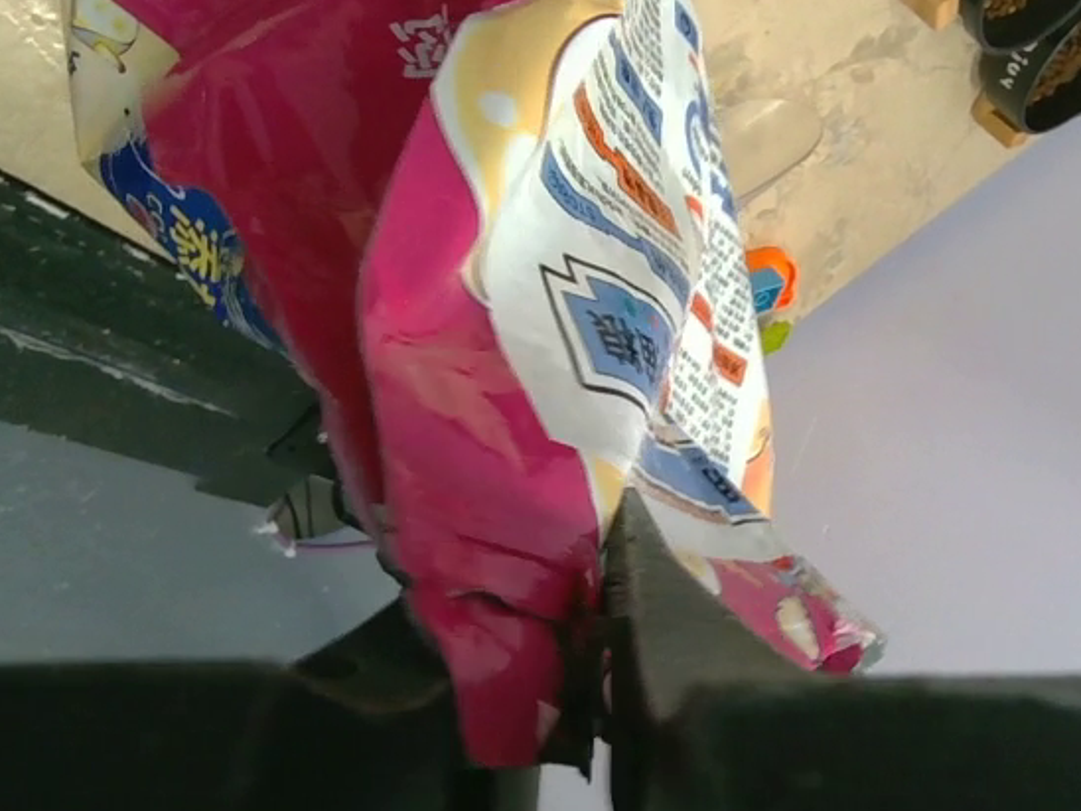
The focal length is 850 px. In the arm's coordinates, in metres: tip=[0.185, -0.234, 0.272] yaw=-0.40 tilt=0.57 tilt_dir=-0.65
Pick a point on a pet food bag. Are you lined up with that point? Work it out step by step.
Pet food bag: at (411, 227)
Spot straight below the gripper: above the picture
Gap right in the picture ≈ -0.013 m
Gap up in the picture ≈ 0.066 m, after correcting for the viewing angle (in raw pixels, the point is below the landing spot)
Picture right, in the arm's axes = (cos(yaw), sin(yaw)) = (cos(-0.40), sin(-0.40)) = (0.921, -0.389)
Picture up, in the arm's axes = (-sin(yaw), cos(yaw)) = (0.389, 0.921)
Move = gap right * picture right + gap up * picture up = -0.013 * (0.921, -0.389) + 0.066 * (0.389, 0.921) = (0.014, 0.066) m
Goal = tip + move = (0.185, -0.234) + (0.014, 0.066) = (0.199, -0.168) m
Length of the move = sqrt(0.014^2 + 0.066^2) = 0.067 m
Lined up (within 0.02 m)? 0.067 >= 0.02, so no
